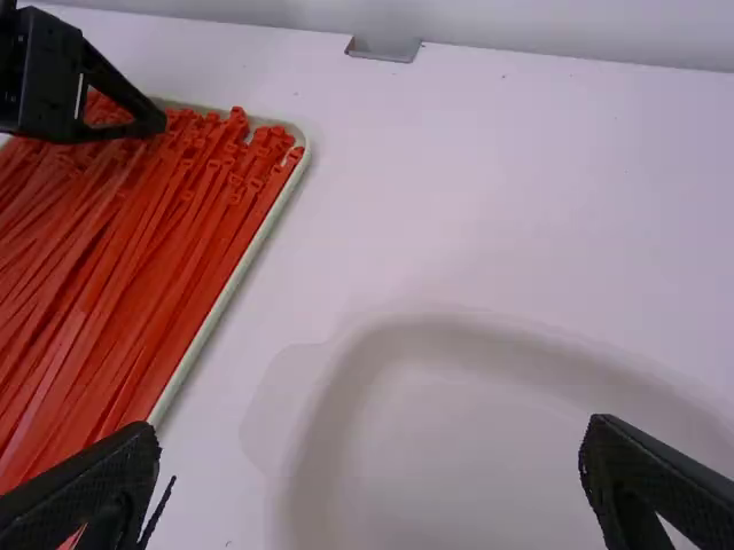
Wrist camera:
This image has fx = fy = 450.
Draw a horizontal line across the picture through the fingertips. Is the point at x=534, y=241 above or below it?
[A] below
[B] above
B
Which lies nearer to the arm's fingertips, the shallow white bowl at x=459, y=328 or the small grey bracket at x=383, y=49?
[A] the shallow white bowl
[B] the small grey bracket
A
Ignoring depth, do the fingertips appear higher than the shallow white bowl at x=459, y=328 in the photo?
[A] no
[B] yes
A
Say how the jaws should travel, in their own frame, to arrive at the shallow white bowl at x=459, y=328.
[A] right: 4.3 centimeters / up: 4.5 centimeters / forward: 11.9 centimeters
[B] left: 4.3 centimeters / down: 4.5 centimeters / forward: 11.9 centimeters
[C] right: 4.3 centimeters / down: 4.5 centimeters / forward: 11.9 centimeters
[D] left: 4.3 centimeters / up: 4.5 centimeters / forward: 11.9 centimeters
C
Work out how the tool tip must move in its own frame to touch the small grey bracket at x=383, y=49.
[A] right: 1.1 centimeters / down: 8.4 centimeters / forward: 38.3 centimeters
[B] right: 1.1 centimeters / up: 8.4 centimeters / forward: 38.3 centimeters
B
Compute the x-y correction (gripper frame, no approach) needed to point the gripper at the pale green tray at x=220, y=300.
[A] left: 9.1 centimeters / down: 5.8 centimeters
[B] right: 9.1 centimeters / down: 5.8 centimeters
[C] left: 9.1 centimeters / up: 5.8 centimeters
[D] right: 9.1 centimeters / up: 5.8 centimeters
A
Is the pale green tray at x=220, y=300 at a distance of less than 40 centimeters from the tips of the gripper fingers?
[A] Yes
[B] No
A
